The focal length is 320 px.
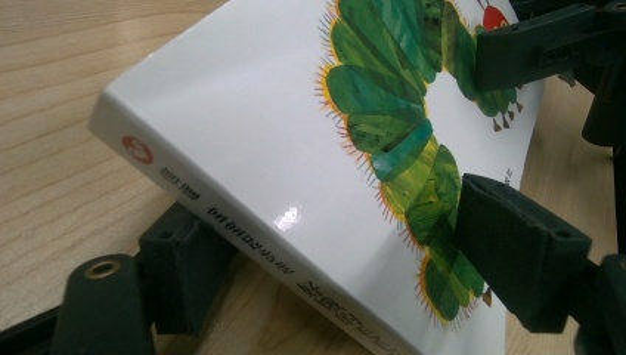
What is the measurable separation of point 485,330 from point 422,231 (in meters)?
0.04

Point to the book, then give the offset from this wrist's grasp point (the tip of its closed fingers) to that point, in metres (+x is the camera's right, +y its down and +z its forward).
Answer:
(296,124), offset (-0.013, -0.019, -0.044)

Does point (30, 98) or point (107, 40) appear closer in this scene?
point (30, 98)

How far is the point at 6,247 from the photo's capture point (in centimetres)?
8.1

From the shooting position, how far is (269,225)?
61mm

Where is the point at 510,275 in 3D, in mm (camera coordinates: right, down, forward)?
(43, 22, 70)

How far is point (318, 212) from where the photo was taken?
68mm

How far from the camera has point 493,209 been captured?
7.4 centimetres

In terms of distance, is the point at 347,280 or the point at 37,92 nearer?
the point at 347,280

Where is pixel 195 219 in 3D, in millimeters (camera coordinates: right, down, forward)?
(-24, 9, 66)

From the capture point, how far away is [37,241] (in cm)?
8.4

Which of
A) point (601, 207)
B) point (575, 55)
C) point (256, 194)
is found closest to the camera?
point (256, 194)

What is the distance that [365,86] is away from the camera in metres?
0.08

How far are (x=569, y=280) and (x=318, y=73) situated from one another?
67mm

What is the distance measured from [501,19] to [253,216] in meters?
0.17

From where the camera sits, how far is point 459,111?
4.35 inches

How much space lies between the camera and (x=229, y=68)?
64mm
